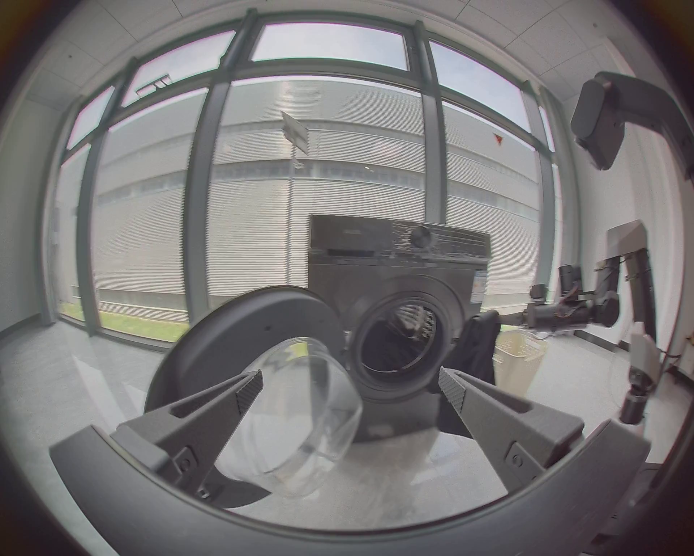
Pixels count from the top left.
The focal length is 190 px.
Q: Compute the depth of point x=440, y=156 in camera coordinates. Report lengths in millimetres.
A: 966
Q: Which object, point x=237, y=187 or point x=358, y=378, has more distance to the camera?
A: point x=237, y=187
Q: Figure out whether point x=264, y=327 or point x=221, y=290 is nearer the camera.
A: point x=264, y=327
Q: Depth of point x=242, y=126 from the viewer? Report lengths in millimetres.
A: 921
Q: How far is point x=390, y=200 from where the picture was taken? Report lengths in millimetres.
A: 1104
